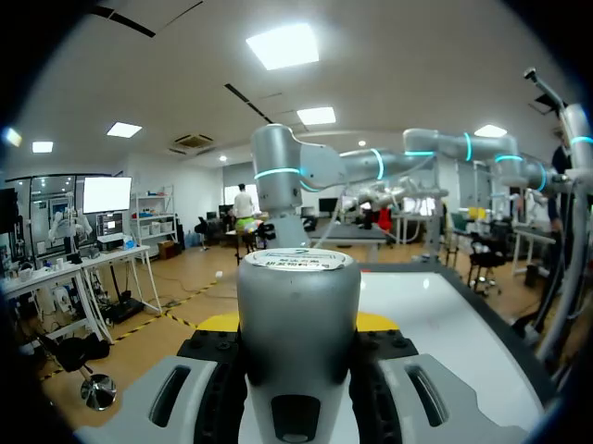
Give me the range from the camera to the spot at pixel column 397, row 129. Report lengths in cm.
approximately 331.3 centimetres
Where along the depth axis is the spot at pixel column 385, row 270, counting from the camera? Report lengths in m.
approximately 0.762 metres
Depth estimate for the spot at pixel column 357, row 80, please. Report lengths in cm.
approximately 190.2 centimetres
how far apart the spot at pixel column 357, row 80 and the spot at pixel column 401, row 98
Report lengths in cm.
approximately 82.4 centimetres
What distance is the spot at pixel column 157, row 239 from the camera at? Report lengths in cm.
approximately 378.5 centimetres
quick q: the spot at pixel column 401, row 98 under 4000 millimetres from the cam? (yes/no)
yes
